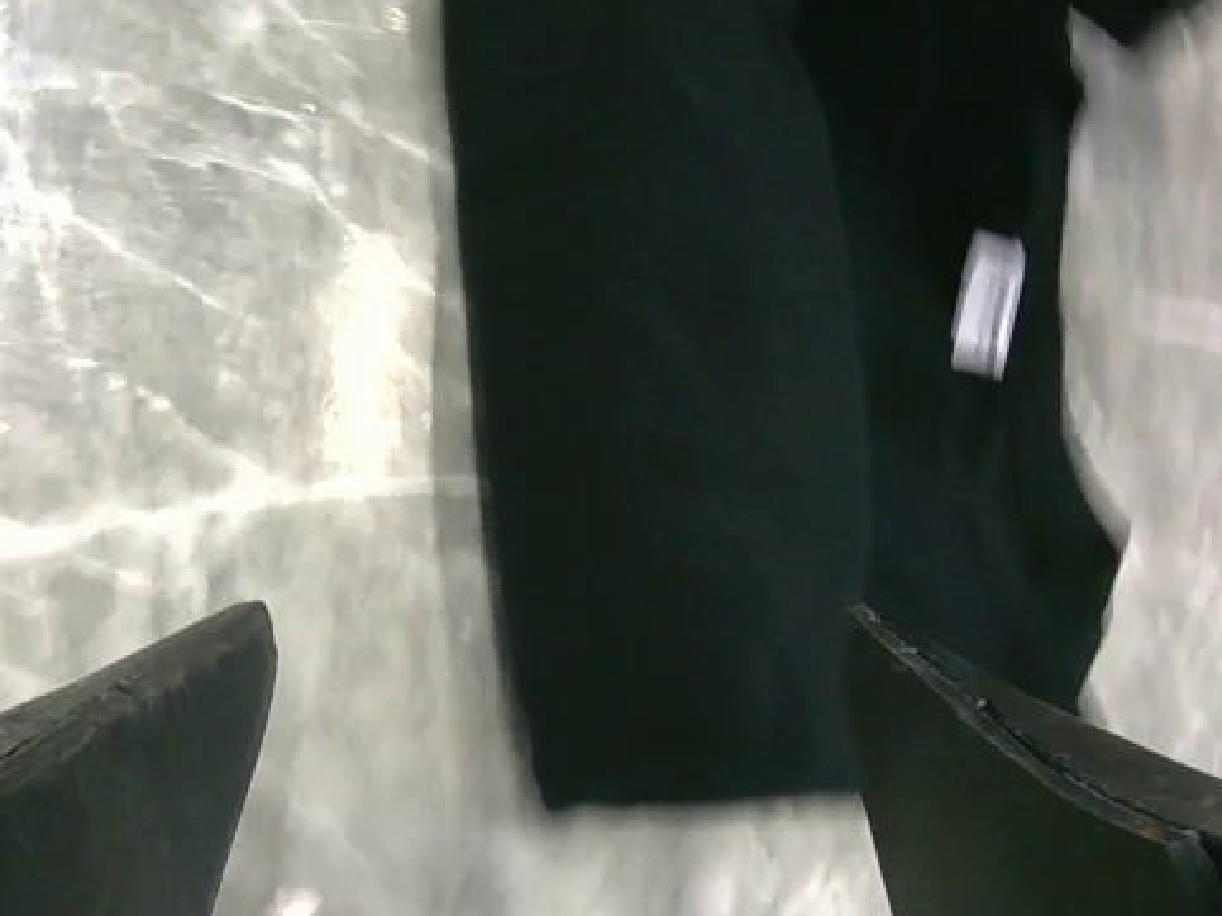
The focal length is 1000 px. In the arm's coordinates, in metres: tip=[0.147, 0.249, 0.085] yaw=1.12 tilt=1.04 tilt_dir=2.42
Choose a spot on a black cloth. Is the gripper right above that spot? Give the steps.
Black cloth: pixel (727, 178)
Where the gripper would land: (422, 627)
Gap right in the picture ≈ 0.046 m
Gap up in the picture ≈ 0.088 m
Picture right, in the arm's axes = (cos(yaw), sin(yaw)) = (cos(1.12), sin(1.12)) = (0.436, 0.900)
Picture up, in the arm's axes = (-sin(yaw), cos(yaw)) = (-0.900, 0.436)
Move = gap right × picture right + gap up × picture up = 0.046 × (0.436, 0.900) + 0.088 × (-0.900, 0.436) = (-0.059, 0.080) m
Target = tip + move = (0.147, 0.249) + (-0.059, 0.080) = (0.088, 0.329) m
Distance to move = √((-0.059)² + 0.080²) = 0.099 m
Lined up (within 0.02 m)? 0.099 ≥ 0.02, so no
